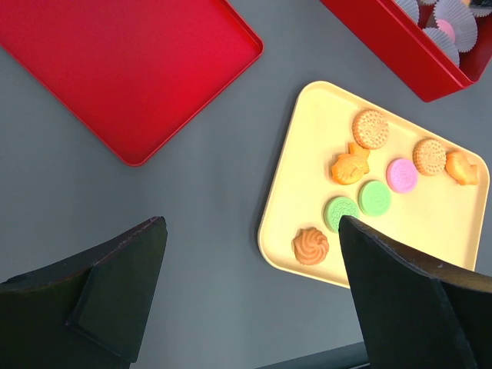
Q: Turned a quarter turn clockwise, would the round orange cookie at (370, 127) sit above the orange fish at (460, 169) in the picture?
A: yes
Q: Treating the image as a 2D array with row 0 at the bottom, is the orange swirl in a lower-numbered row than the orange fish?
A: yes
Q: Would the orange swirl have a smaller row number than the round orange cookie in an image array where row 0 is the top?
A: no
Q: Which horizontal direction in the camera image points from the round orange cookie toward the orange fish: right or left?
A: right
Q: If the robot turned its wrist camera as little as possible so that the red box at (378, 22) ended up dead centre, would it turn right or left?
A: right
Q: Would someone who claims the red box at (378, 22) lies right of the image centre be mistaken?
A: no
